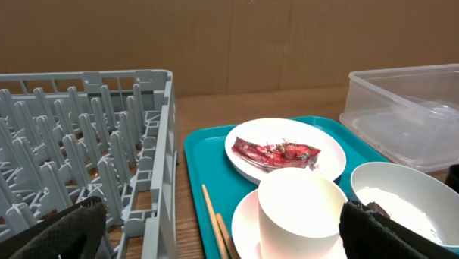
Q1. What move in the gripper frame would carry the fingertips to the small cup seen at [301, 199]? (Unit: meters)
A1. right 0.069 m, down 0.082 m and forward 0.093 m

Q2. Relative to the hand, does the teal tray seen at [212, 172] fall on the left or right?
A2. left

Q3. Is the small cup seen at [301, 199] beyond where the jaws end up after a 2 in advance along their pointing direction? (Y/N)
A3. Y

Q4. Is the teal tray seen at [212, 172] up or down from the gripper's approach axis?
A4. down

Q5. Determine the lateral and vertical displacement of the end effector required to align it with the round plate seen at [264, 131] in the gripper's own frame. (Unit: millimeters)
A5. right 74 mm and down 140 mm

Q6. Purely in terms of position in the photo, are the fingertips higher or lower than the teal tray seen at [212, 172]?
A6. lower

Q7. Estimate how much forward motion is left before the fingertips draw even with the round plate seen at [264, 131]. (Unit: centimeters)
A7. 32.9 cm

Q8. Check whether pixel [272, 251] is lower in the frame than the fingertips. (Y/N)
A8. Y

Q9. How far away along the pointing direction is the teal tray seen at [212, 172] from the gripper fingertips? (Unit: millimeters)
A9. 228 mm

